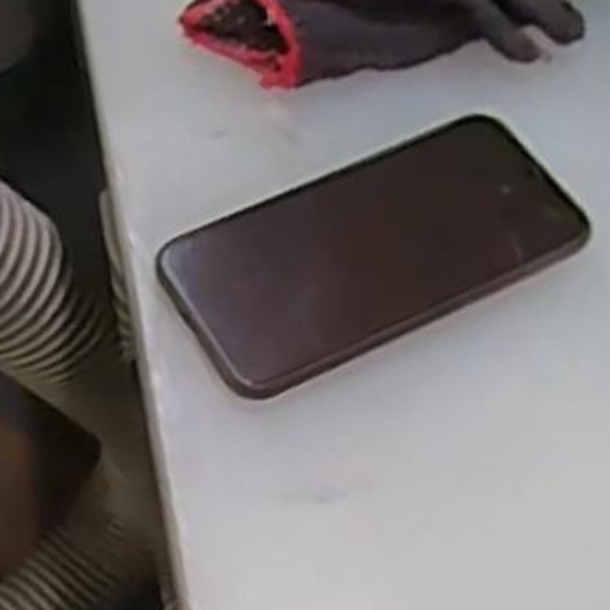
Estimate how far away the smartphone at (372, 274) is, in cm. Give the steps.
Edges: (193, 334), (543, 166)
Actual span parallel to the image plane ~ 14.8 cm
Span in the image = sqrt((543 - 193)**2 + (334 - 166)**2) = 388 px
Focal length ~ 1230 px
Depth = focal length * actual span / span in the image = 1230 * 14.8 / 388 = 46.9 cm
